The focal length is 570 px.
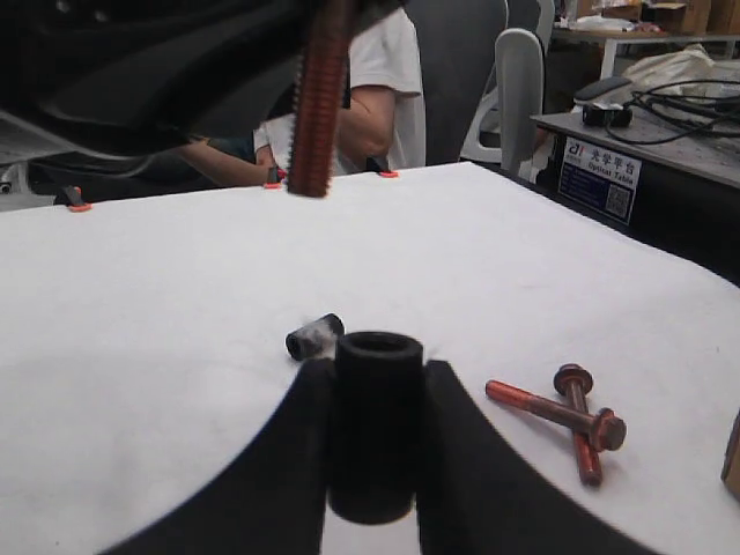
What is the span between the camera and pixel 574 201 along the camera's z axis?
677mm

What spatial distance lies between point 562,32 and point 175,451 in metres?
3.555

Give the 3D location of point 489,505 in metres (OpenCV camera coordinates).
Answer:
(0.014, 0.031, 0.068)

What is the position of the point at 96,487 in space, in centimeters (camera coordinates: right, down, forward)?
(-12.6, 10.6, 25.2)

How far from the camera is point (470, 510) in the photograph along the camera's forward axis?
6.7 cm

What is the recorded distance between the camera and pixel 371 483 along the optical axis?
103 millimetres

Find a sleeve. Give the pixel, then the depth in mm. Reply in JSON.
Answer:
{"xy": [378, 428], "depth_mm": 102}

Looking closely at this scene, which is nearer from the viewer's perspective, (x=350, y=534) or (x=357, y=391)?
(x=357, y=391)

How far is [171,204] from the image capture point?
1.931 ft

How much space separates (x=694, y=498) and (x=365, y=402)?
8.71 inches

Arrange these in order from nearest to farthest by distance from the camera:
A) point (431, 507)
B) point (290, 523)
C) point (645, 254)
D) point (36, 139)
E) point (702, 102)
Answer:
point (290, 523), point (431, 507), point (36, 139), point (645, 254), point (702, 102)

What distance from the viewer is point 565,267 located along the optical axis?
1.499 ft

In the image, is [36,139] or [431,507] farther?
[36,139]

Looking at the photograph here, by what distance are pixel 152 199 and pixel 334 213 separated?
7.89 inches

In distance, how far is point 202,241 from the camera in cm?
50.0

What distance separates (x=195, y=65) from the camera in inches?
4.74

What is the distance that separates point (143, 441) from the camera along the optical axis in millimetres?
278

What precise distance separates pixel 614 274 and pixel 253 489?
428 mm
